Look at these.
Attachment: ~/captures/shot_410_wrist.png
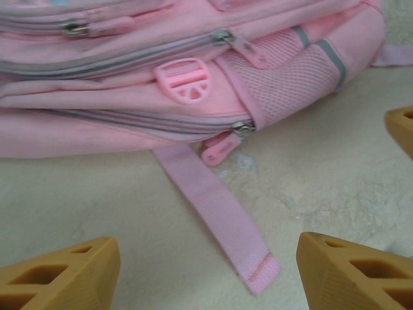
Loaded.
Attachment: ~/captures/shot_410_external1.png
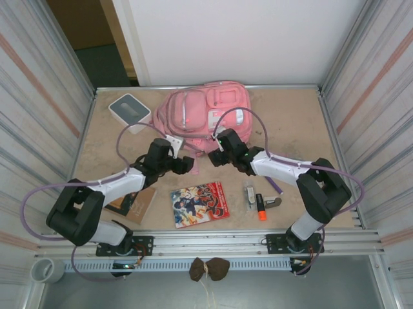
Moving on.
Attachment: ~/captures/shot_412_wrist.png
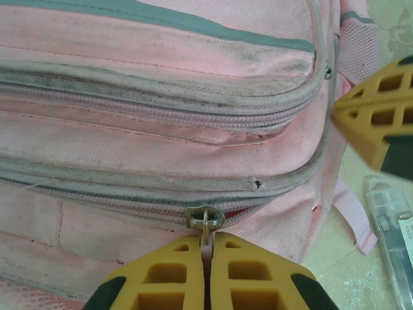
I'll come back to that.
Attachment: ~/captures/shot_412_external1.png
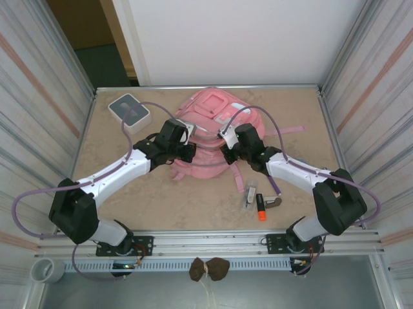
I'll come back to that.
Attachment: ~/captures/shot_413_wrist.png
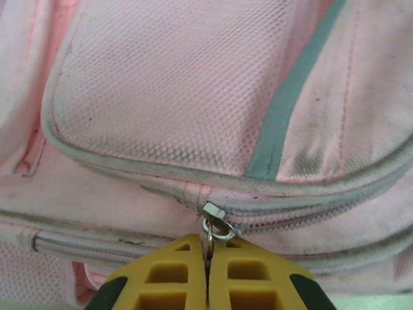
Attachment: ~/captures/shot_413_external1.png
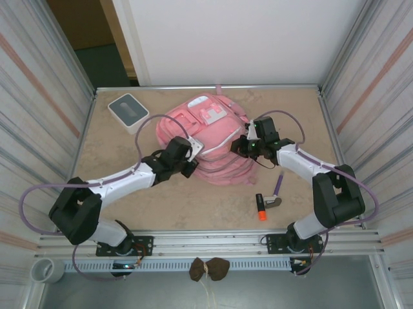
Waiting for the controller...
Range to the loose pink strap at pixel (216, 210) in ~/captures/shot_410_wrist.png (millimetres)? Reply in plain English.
From where the picture was taken, the loose pink strap at pixel (216, 210) in ~/captures/shot_410_wrist.png is about 175 mm away.

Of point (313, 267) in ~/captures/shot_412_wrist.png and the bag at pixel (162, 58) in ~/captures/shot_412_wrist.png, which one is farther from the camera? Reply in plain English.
Of the bag at pixel (162, 58) in ~/captures/shot_412_wrist.png and point (313, 267) in ~/captures/shot_412_wrist.png, the one with the larger depth is point (313, 267) in ~/captures/shot_412_wrist.png.

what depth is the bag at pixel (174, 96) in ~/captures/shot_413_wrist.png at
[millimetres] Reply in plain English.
The camera sees the bag at pixel (174, 96) in ~/captures/shot_413_wrist.png at a depth of 93 mm.

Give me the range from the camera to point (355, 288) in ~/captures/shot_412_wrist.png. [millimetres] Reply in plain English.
The distance from the camera to point (355, 288) in ~/captures/shot_412_wrist.png is 256 mm.

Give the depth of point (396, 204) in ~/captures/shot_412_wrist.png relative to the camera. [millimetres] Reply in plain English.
Looking through the camera, point (396, 204) in ~/captures/shot_412_wrist.png is about 271 mm away.

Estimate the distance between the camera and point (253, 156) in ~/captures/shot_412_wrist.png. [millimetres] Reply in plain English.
From the lens, point (253, 156) in ~/captures/shot_412_wrist.png is about 113 mm away.

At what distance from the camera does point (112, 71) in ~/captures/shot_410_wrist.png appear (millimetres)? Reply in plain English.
The camera depth at point (112, 71) in ~/captures/shot_410_wrist.png is 157 mm.

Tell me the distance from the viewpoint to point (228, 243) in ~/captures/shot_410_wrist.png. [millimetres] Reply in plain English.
Point (228, 243) in ~/captures/shot_410_wrist.png has a depth from the camera of 168 mm.

